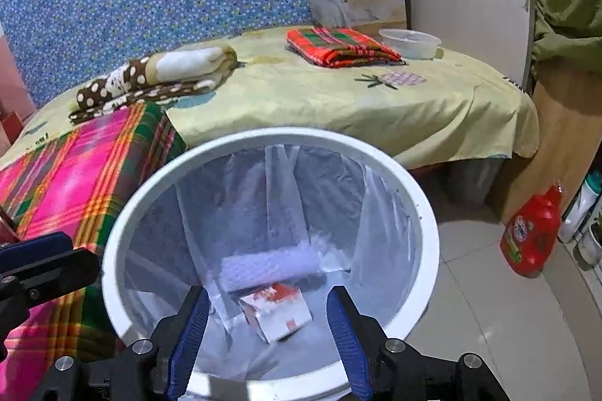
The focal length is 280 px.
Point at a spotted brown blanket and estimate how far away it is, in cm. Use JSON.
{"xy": [155, 75], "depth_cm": 60.0}
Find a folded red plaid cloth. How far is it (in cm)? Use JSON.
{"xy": [339, 46], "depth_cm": 61.3}
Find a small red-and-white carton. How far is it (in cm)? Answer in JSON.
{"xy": [279, 311], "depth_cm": 25.3}
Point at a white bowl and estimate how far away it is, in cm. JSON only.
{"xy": [409, 41], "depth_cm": 65.6}
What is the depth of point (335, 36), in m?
0.729
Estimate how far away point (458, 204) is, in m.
0.784
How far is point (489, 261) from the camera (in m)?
0.628
